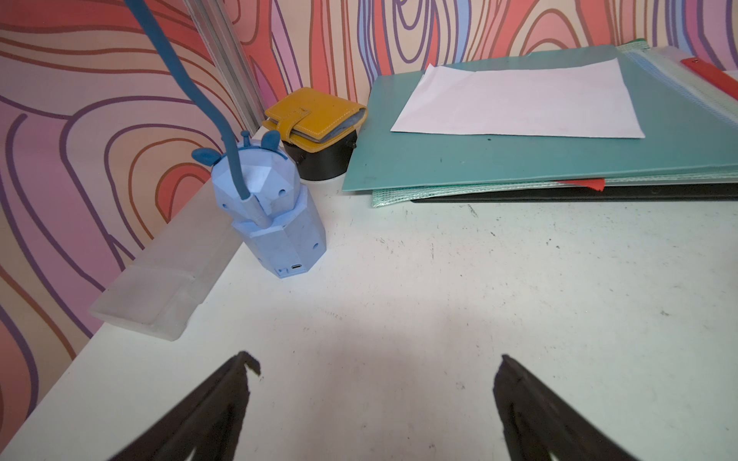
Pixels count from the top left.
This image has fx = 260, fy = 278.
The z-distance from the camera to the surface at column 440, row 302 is nineteen centimetres.
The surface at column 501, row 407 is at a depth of nine centimetres.
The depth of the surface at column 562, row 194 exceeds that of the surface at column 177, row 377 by four centimetres.
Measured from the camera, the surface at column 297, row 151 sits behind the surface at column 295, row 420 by twelve centimetres.
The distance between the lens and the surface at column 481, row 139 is twenty-four centimetres.
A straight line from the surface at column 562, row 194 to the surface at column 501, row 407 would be twenty centimetres long.
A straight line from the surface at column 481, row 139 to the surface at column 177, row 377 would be thirty centimetres long.
